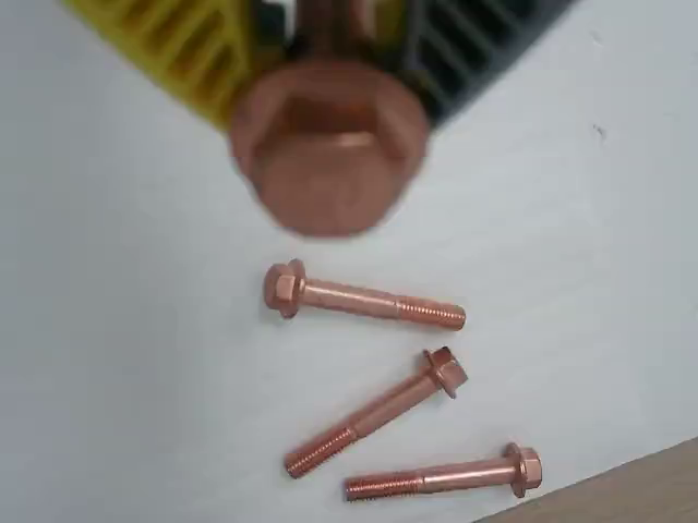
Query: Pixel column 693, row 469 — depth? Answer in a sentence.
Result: Pixel column 693, row 469 sits about 23.5cm away.
